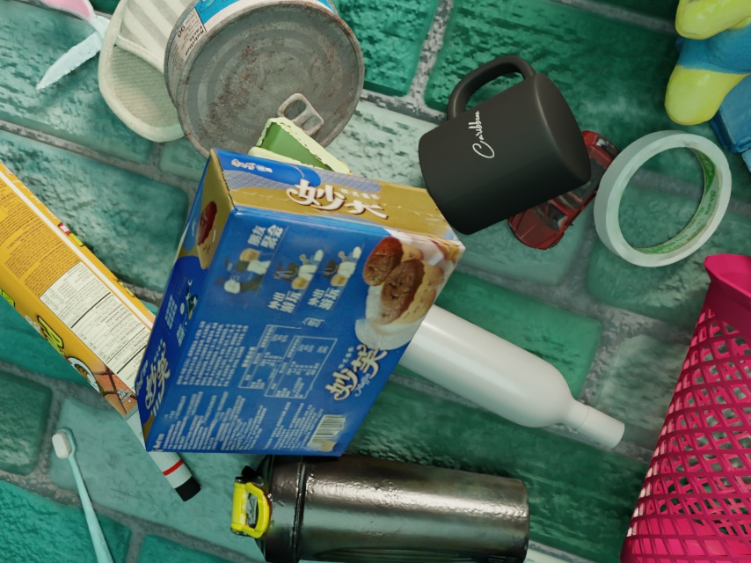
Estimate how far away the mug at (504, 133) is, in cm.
55.1
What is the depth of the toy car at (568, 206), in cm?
57.7
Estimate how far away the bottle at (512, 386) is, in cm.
60.3
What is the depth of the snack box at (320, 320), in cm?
54.0
